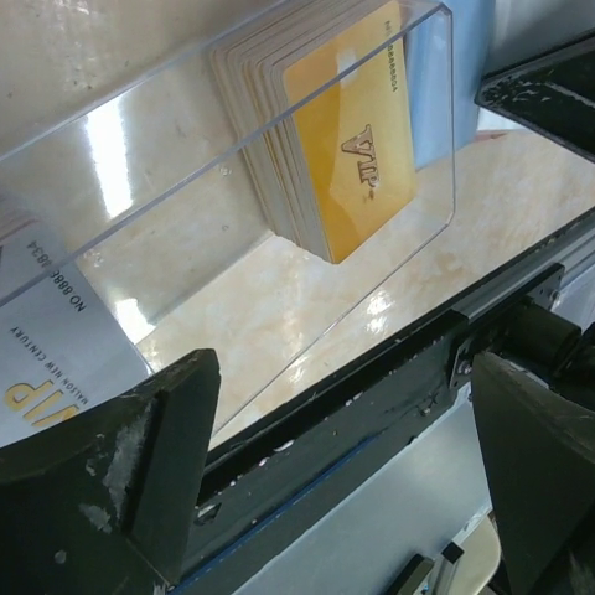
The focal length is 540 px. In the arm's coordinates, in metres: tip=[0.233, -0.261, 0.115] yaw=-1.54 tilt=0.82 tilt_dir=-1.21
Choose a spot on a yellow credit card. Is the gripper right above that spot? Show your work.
Yellow credit card: at (352, 124)
Going straight down, the gripper lands at: (152, 238)
Offset right in the image ≈ 0.062 m
Offset up in the image ≈ 0.040 m
Image right, in the arm's axes = (cos(yaw), sin(yaw)) = (cos(-1.54), sin(-1.54)) = (0.031, -1.000)
Image up, in the arm's axes = (-sin(yaw), cos(yaw)) = (1.000, 0.031)
Move = offset right × image right + offset up × image up = 0.062 × (0.031, -1.000) + 0.040 × (1.000, 0.031) = (0.042, -0.061) m
Goal = tip + move = (0.233, -0.261) + (0.042, -0.061) = (0.275, -0.322) m
Distance to move = √(0.042² + (-0.061)²) = 0.074 m
Lined up (within 0.02 m)? 0.074 ≥ 0.02, so no
